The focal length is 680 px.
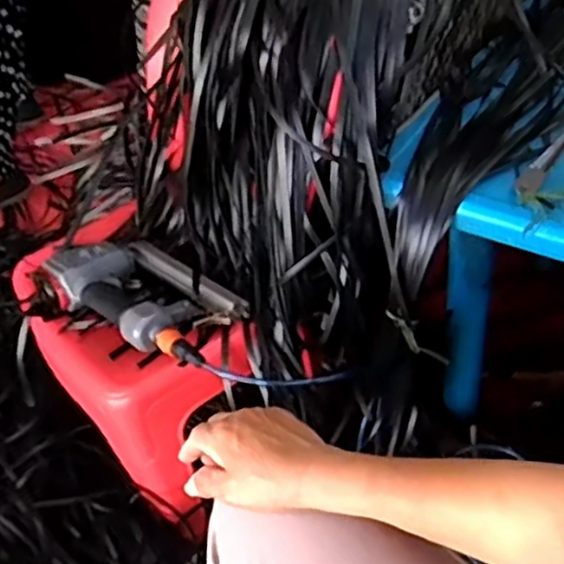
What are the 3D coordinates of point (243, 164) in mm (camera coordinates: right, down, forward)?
(-41, -141, 853)

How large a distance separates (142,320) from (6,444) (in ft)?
1.40

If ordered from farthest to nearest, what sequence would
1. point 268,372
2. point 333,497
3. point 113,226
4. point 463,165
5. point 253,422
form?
point 113,226 > point 268,372 > point 463,165 > point 253,422 > point 333,497

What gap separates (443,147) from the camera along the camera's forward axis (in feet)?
2.49

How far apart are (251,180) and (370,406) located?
1.118 ft

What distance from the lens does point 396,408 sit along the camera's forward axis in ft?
3.09

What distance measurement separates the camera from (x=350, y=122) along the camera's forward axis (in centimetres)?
72.2

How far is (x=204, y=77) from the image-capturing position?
2.760 feet

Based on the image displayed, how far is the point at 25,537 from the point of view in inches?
39.93

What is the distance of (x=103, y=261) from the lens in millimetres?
931

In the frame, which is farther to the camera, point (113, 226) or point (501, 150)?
point (113, 226)

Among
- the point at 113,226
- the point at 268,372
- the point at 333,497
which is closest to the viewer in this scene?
the point at 333,497

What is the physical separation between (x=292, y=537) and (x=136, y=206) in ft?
2.01

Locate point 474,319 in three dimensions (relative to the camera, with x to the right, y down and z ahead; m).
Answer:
(0.266, 0.051, 0.907)

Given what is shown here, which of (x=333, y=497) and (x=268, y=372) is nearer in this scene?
(x=333, y=497)

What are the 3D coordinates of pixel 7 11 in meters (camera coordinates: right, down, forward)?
(-0.529, -0.532, 1.502)

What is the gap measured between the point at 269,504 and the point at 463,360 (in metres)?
0.54

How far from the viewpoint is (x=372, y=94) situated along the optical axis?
712mm

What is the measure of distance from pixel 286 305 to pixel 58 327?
0.29m

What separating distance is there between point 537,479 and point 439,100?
22.71 inches

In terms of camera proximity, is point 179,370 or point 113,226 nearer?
point 179,370

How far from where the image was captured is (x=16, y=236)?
5.011ft

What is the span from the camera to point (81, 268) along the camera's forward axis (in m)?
0.92
